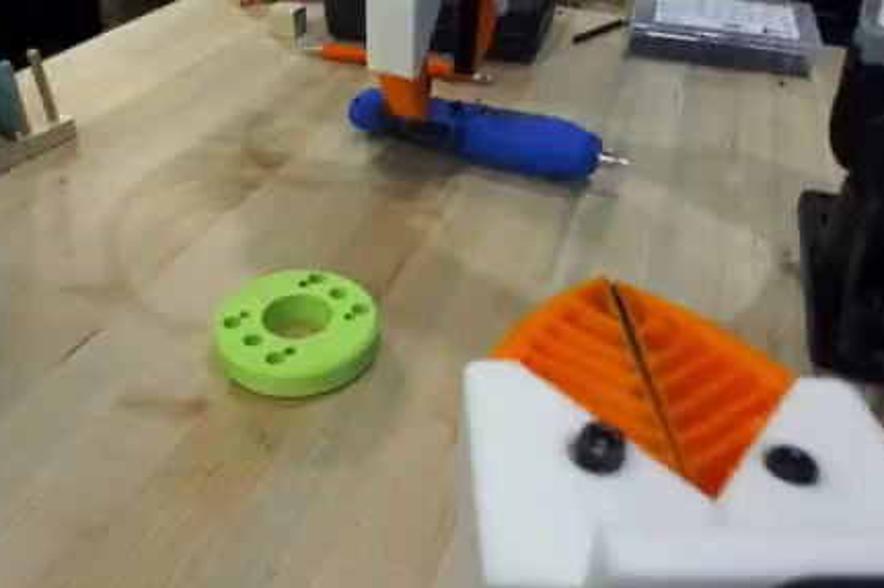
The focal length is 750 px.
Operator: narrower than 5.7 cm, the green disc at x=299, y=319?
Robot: no
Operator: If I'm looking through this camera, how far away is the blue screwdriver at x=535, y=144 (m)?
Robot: It's about 0.553 m away.
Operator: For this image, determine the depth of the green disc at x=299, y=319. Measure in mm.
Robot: 420 mm or so.
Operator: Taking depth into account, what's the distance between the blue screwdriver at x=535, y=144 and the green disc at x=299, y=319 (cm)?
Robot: It comes to 23.4 cm.
